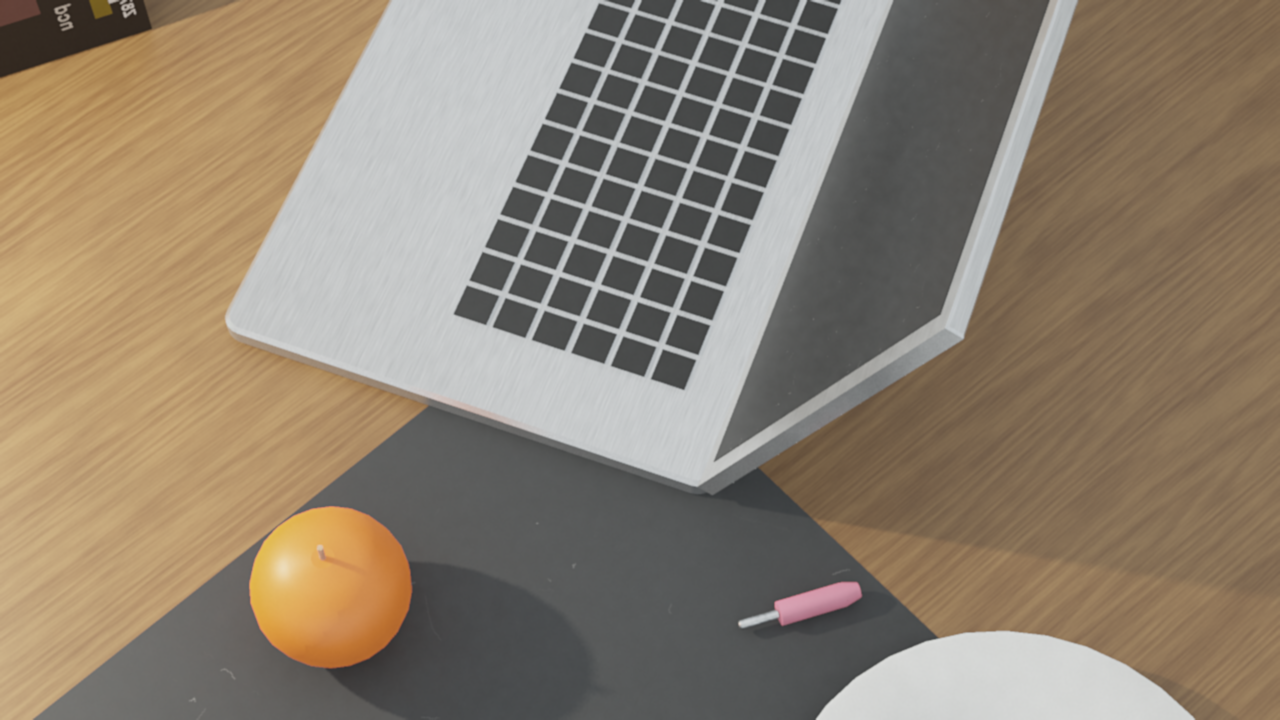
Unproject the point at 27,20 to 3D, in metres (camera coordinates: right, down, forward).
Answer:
(-0.290, -0.161, 1.059)

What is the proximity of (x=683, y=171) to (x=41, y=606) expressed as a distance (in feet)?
1.149

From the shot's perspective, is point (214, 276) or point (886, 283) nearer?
point (886, 283)

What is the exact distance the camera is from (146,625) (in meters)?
0.952

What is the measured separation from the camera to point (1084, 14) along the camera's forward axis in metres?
1.112

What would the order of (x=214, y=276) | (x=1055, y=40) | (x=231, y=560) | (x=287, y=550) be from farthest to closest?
1. (x=214, y=276)
2. (x=231, y=560)
3. (x=287, y=550)
4. (x=1055, y=40)

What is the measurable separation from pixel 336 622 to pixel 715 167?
29.4cm

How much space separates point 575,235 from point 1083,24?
0.928 ft

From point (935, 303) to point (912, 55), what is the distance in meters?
0.229

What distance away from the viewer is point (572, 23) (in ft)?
3.578

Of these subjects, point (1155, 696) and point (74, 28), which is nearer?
point (1155, 696)

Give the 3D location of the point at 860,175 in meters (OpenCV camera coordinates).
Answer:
(0.097, -0.081, 0.985)

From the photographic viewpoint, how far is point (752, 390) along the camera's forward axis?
3.179 ft

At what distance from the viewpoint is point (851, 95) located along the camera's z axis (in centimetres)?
107.1

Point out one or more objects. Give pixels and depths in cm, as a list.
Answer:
- laptop [655,214]: 103.8 cm

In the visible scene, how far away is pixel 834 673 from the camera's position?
945mm

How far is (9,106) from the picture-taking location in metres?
1.079

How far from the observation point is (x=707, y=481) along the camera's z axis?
96.6 cm
